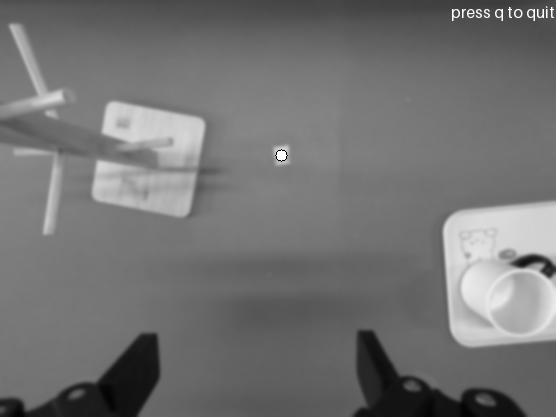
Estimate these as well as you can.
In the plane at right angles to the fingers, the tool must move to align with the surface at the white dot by 11 millimeters to the right and 118 millimeters up.
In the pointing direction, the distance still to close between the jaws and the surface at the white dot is 376 millimeters.
